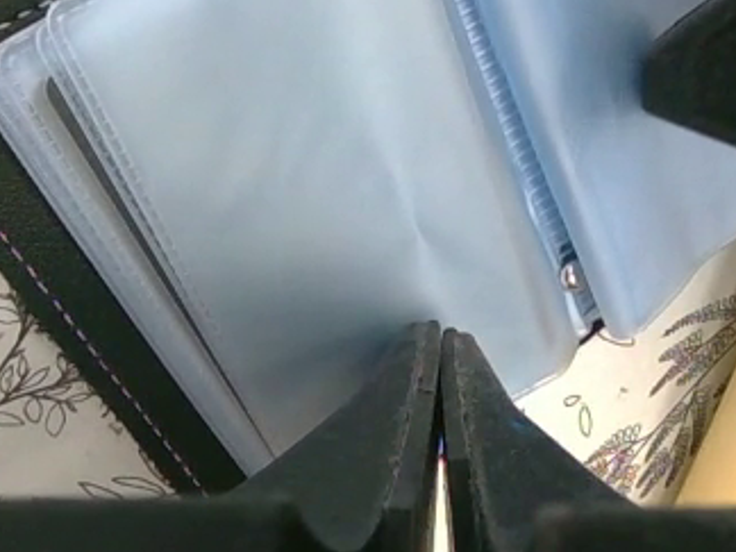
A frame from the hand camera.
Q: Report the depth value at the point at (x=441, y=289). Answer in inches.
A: 5.9 inches
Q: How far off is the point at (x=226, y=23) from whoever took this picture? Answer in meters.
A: 0.123 meters
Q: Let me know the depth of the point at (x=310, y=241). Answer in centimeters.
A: 13.7 centimeters
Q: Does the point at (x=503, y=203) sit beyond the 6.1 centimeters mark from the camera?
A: yes
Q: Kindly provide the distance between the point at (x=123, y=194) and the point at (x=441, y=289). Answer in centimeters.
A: 5.4 centimeters
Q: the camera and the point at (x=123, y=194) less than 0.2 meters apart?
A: yes
